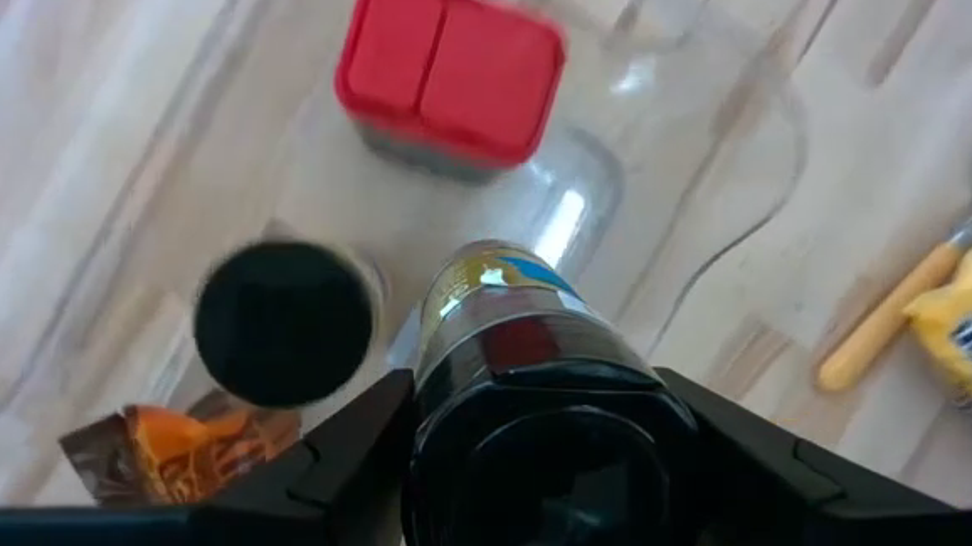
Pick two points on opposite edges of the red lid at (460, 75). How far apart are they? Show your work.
Physical size ≈ 6.4 cm
Endpoints: (346, 42), (550, 101)
Size in the image = √((550 - 346)² + (101 - 42)²) = 212 px
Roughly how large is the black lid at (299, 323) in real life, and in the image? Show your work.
Physical size ≈ 4.4 cm
Endpoints: (194, 323), (372, 323)
Size in the image = 372 - 194 = 178 px
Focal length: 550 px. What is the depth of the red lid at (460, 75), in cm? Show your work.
Distance from the camera = focal length × physical size / size in the image = 550 × 6.4 / 212 = 16.6 cm
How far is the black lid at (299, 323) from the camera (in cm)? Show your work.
Distance from the camera = focal length × physical size / size in the image = 550 × 4.4 / 178 = 13.6 cm
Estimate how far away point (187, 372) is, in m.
0.247
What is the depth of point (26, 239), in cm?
23.3
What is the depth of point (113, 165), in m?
0.234
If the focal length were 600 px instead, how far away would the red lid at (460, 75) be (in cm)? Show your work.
Distance from the camera = focal length × physical size / size in the image = 600 × 6.4 / 212 = 18.1 cm
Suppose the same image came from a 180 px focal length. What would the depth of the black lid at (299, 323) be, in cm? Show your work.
Distance from the camera = focal length × physical size / size in the image = 180 × 4.4 / 178 = 4.4 cm
